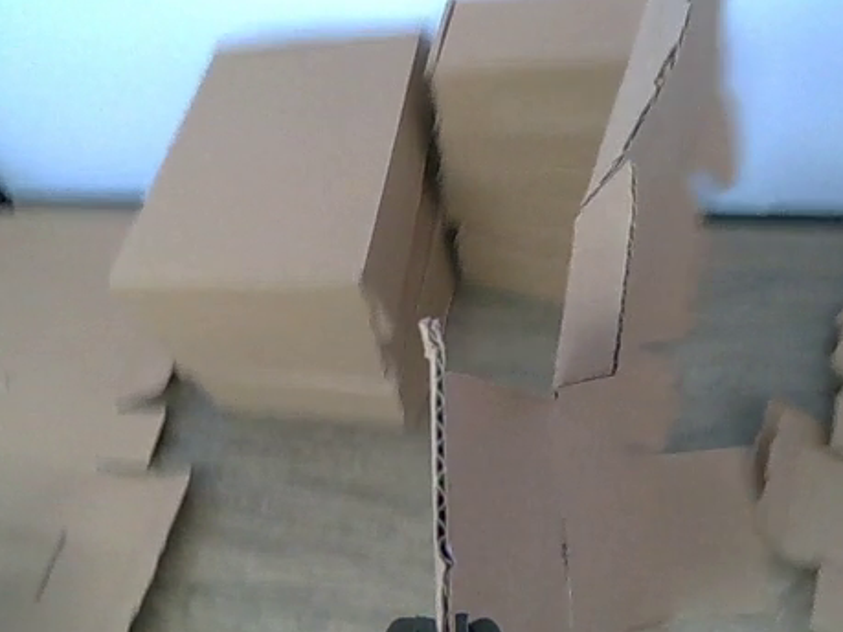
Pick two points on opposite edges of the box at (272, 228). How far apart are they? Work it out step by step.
Real size ≈ 30.5 cm
Endpoints: (260, 413), (285, 44)
Apparent size = √((285 - 260)² + (413 - 44)²) = 370 px
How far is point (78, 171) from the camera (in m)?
0.824
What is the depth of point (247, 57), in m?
0.586
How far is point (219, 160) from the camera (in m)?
0.525
